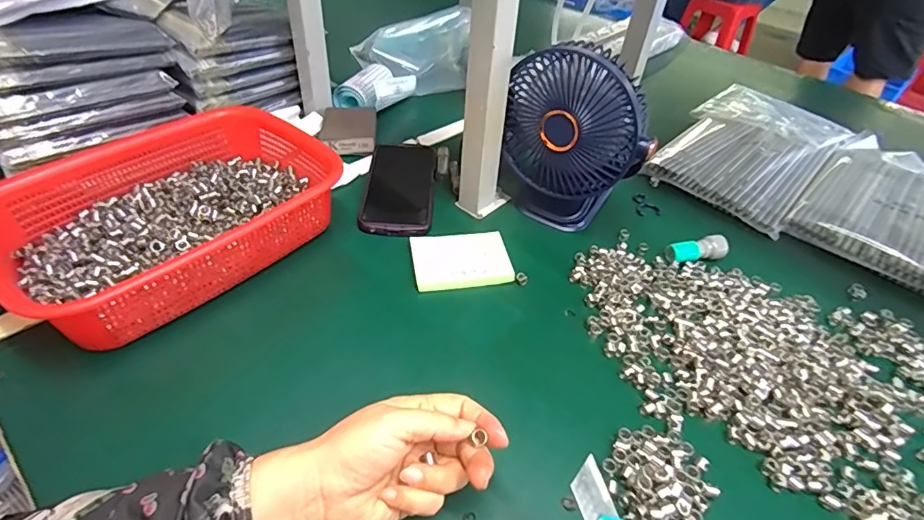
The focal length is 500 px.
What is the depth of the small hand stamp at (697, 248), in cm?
52.1
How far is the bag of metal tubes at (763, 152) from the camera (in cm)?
69.1
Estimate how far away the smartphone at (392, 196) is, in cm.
58.4
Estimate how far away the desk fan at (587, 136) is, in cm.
50.8
